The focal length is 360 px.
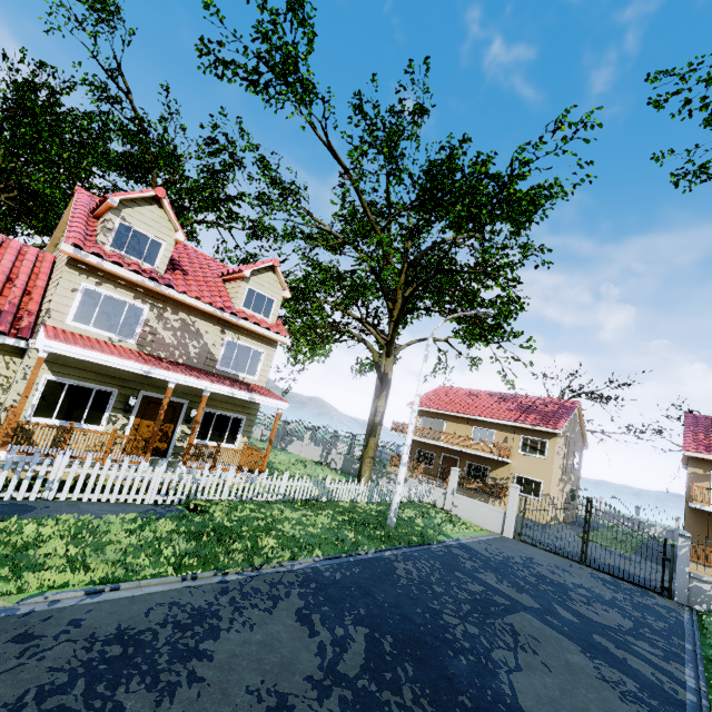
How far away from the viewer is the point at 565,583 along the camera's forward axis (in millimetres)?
12102

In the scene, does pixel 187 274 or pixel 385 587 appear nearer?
pixel 385 587

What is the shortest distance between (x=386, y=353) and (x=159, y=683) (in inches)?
729

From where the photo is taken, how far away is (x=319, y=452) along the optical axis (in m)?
27.7

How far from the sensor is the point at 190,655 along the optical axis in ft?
15.4

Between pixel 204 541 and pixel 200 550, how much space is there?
0.30m

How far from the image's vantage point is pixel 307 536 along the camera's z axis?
32.8 ft

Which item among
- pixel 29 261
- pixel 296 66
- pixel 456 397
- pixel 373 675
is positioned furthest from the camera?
pixel 456 397

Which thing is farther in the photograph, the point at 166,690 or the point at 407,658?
the point at 407,658

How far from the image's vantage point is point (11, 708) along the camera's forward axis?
3469mm

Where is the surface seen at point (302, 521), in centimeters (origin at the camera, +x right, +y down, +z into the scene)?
(-170, 520, 1120)

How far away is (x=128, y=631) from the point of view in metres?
4.88

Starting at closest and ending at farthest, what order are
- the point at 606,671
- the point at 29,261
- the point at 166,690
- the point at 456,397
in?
the point at 166,690, the point at 606,671, the point at 29,261, the point at 456,397

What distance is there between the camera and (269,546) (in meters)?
8.80

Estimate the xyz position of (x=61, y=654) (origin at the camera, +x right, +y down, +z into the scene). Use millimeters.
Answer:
(-3494, 3546, 4227)

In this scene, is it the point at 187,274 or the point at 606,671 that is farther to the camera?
the point at 187,274

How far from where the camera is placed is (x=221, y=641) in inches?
202

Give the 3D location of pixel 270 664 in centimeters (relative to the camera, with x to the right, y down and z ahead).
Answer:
(-117, 425, 490)

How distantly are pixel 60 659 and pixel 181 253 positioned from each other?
1473 centimetres

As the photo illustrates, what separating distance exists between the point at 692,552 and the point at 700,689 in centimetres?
1858

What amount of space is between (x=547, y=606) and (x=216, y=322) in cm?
1433

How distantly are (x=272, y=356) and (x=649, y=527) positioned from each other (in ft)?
137

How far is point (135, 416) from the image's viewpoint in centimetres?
1245
